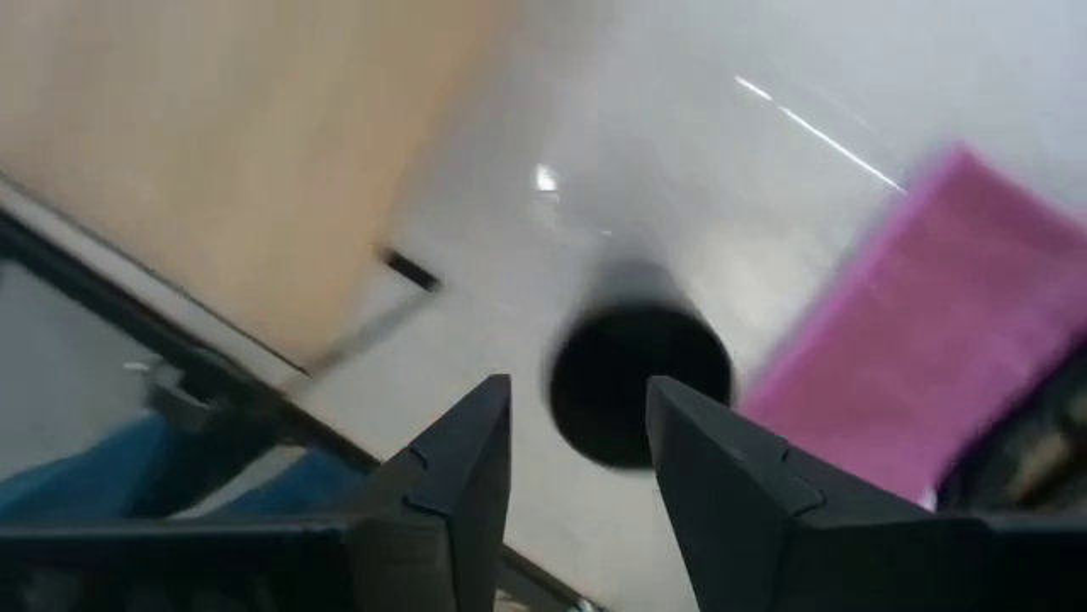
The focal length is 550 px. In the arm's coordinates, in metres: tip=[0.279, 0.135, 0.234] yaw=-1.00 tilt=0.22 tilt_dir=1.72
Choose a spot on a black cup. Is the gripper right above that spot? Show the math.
Black cup: pixel (639, 337)
Where the gripper would land: (639, 236)
Gap right in the picture ≈ 0.006 m
Gap up in the picture ≈ -0.024 m
Picture right, in the arm's axes = (cos(yaw), sin(yaw)) = (cos(-1.00), sin(-1.00)) = (0.540, -0.841)
Picture up, in the arm's axes = (-sin(yaw), cos(yaw)) = (0.841, 0.540)
Move = gap right × picture right + gap up × picture up = 0.006 × (0.540, -0.841) + (-0.024) × (0.841, 0.540) = (-0.017, -0.018) m
Goal = tip + move = (0.279, 0.135) + (-0.017, -0.018) = (0.262, 0.117) m
Length of the move = √((-0.017)² + (-0.018)²) = 0.025 m
Lined up (within 0.02 m)? 0.025 ≥ 0.02, so no
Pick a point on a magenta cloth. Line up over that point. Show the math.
Magenta cloth: pixel (938, 332)
Where the gripper would land: (639, 236)
Gap right in the picture ≈ 0.171 m
Gap up in the picture ≈ -0.049 m
Picture right, in the arm's axes = (cos(yaw), sin(yaw)) = (cos(-1.00), sin(-1.00)) = (0.540, -0.841)
Picture up, in the arm's axes = (-sin(yaw), cos(yaw)) = (0.841, 0.540)
Move = gap right × picture right + gap up × picture up = 0.171 × (0.540, -0.841) + (-0.049) × (0.841, 0.540) = (0.051, -0.170) m
Goal = tip + move = (0.279, 0.135) + (0.051, -0.170) = (0.330, -0.035) m
Length of the move = √(0.051² + (-0.170)²) = 0.177 m
Lined up to begin with (within 0.02 m)? 0.177 ≥ 0.02, so no
